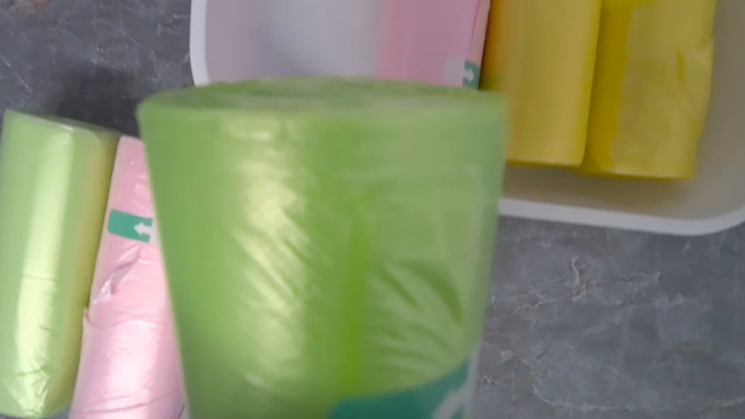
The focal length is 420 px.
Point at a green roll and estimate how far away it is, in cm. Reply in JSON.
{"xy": [58, 154], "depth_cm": 17.8}
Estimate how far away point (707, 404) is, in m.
0.245
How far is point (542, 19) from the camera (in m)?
0.176
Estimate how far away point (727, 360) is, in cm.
24.4
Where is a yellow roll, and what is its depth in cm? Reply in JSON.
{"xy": [656, 36], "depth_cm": 17.9}
